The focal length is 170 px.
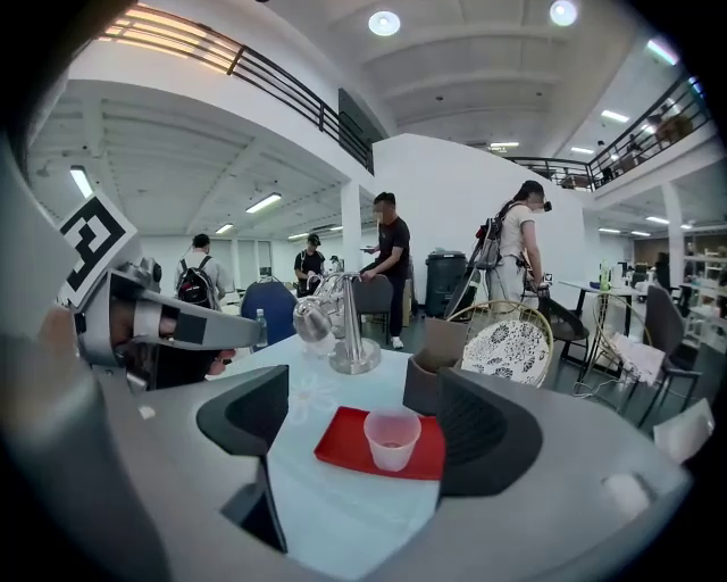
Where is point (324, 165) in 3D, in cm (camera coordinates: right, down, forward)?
(-51.6, -169.1, 208.2)

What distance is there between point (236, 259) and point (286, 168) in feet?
12.480

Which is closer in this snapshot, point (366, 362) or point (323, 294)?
point (323, 294)

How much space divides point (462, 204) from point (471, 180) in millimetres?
459

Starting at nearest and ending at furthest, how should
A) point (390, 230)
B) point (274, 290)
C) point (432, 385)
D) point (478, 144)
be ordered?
point (432, 385)
point (274, 290)
point (390, 230)
point (478, 144)

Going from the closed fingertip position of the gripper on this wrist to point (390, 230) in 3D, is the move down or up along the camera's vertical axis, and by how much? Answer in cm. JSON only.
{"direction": "up", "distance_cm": 59.2}

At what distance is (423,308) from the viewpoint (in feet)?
9.402

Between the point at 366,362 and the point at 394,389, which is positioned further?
the point at 366,362

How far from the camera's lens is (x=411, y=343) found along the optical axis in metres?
1.805

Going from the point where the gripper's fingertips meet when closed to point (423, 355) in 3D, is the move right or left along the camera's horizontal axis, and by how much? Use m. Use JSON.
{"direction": "right", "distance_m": 0.122}

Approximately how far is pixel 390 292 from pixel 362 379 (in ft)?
4.374

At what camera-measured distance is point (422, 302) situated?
9.337 feet

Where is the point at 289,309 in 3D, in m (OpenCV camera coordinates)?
(-0.557, 0.178, 1.261)

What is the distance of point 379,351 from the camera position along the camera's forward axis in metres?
0.441

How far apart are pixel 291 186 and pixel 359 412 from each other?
3.833 metres

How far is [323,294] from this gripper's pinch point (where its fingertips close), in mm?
197

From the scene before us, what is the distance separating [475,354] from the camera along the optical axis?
66.2cm

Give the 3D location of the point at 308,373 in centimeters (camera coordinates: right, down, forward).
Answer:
(-13.5, 22.1, 40.0)

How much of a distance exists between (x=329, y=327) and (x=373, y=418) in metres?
0.145

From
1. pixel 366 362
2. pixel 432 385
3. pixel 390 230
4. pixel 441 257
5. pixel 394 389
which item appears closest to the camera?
pixel 432 385

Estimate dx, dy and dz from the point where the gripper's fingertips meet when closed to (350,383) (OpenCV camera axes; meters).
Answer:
(-0.018, 0.167, 0.253)

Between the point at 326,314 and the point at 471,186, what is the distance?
3202 mm

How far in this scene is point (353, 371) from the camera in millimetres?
394

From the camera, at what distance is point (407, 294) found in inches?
88.84

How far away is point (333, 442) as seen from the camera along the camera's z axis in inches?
8.08

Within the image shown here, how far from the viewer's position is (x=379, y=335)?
207.3 cm

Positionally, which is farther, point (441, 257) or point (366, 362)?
point (441, 257)
